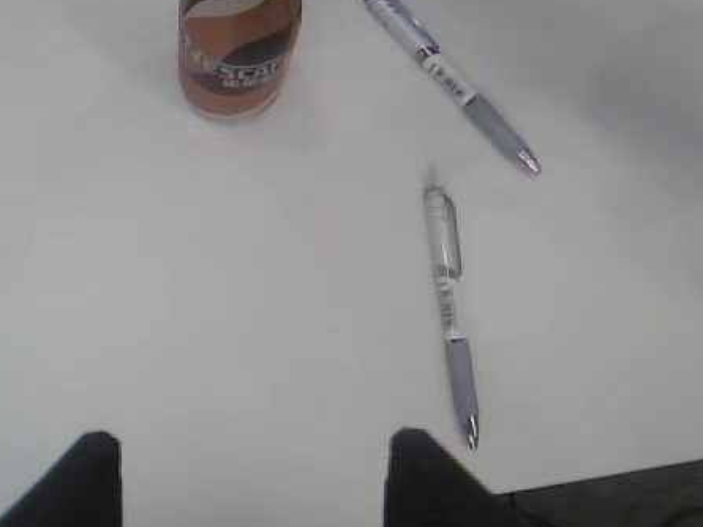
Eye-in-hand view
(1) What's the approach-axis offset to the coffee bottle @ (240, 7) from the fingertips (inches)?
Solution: 9.6 in
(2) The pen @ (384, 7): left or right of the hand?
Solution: Right
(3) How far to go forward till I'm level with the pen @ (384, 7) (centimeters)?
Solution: 37.0 cm
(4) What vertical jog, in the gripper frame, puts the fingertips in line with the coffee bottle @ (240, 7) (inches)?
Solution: Up: 2.5 in
